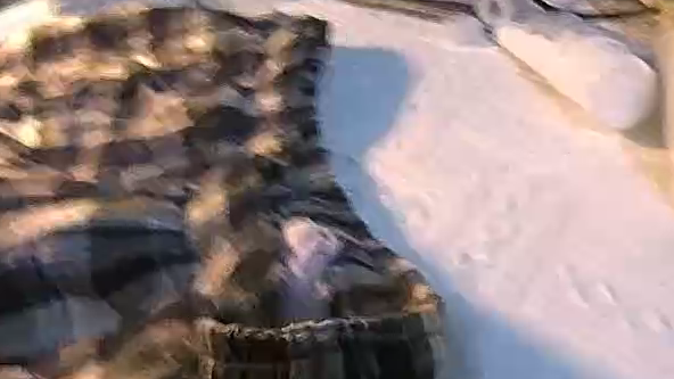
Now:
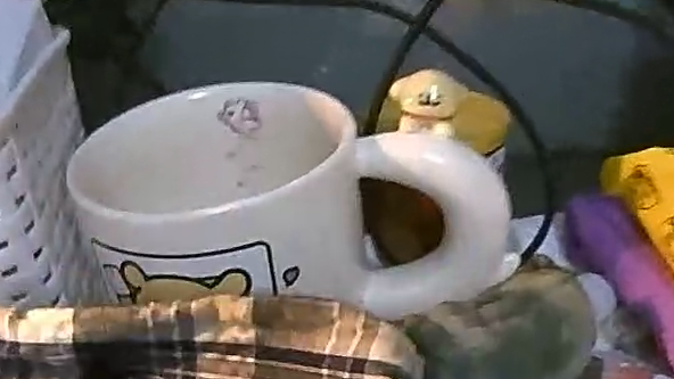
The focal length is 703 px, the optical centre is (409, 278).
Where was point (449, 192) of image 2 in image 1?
out of view
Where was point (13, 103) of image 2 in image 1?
out of view
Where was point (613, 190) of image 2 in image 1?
out of view
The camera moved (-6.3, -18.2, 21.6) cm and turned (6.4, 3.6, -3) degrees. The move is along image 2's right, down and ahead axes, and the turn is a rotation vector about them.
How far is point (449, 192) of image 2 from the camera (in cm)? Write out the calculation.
Match in image 1: out of view, so can't triangulate
Depth by eye ≈ 22.4 cm
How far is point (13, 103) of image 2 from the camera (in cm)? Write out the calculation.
Match in image 1: out of view, so can't triangulate
Depth by eye ≈ 16.7 cm
